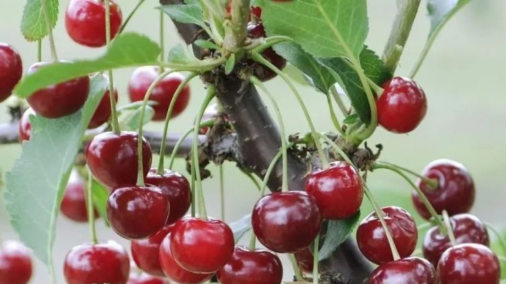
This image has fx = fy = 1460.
The serrated leaf at (46, 173) sits 0.417 m from the camera.
